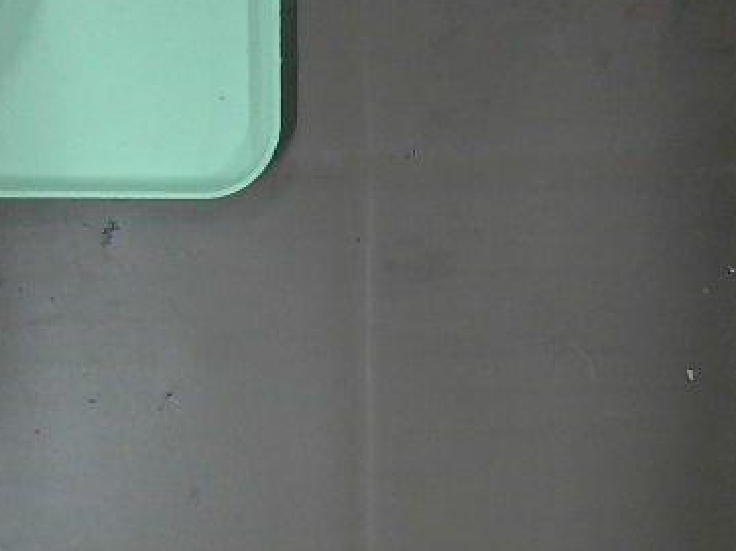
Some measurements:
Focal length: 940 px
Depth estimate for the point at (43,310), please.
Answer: 444 mm
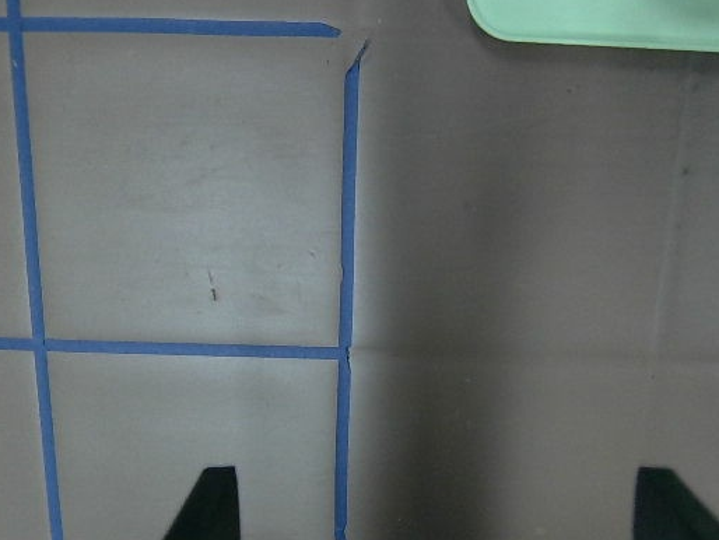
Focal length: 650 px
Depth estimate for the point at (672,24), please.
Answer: 445 mm
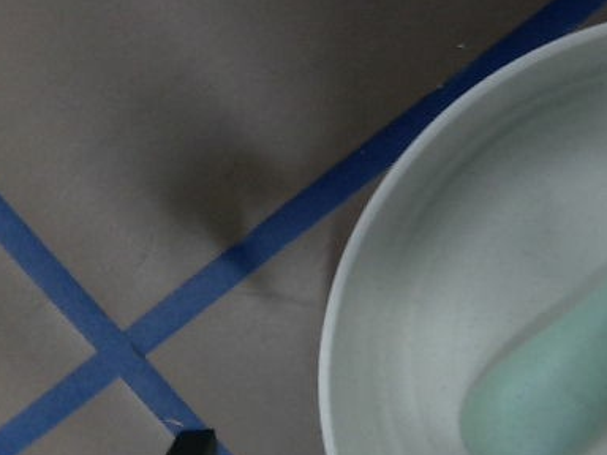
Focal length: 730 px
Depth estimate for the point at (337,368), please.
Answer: 201 mm
